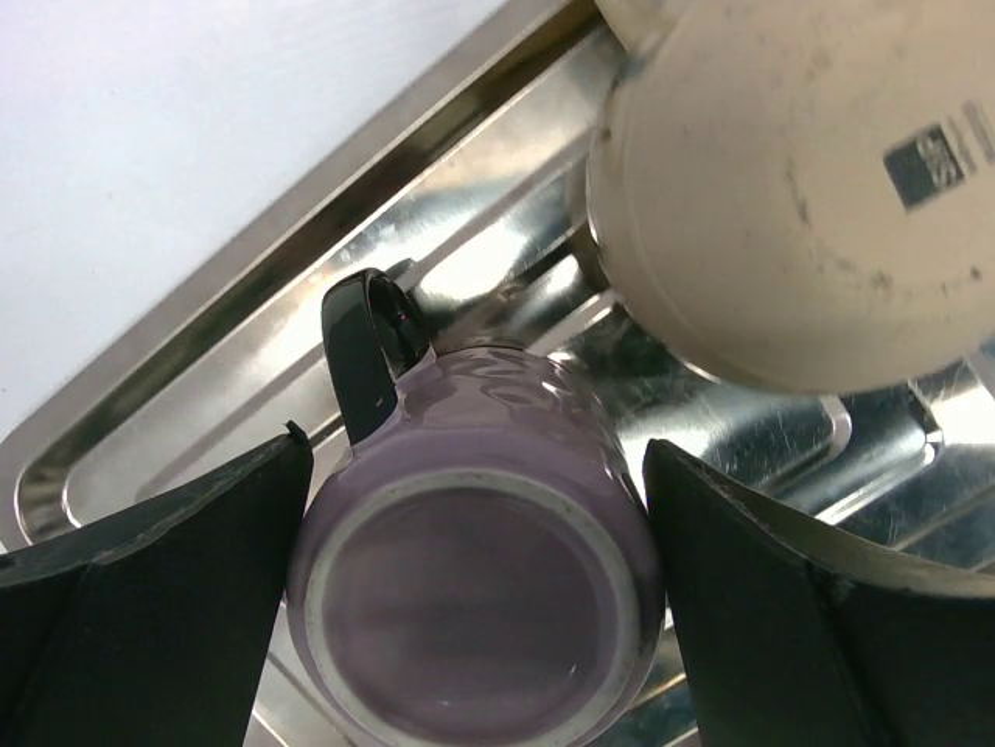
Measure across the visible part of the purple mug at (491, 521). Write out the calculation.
True size ≈ 6.4 cm
Edge pixels: (314, 500), (654, 542)
Size in the image = √((654 - 314)² + (542 - 500)²) = 343 px
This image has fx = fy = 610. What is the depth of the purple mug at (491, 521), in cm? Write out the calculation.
Distance from the camera = focal length × true size / size in the image = 610 × 6.4 / 343 = 11.4 cm
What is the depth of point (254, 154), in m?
0.191
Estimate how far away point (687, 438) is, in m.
0.203
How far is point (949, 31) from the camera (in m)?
0.094
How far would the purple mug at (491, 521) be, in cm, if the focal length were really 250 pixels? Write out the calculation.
Distance from the camera = focal length × true size / size in the image = 250 × 6.4 / 343 = 4.7 cm
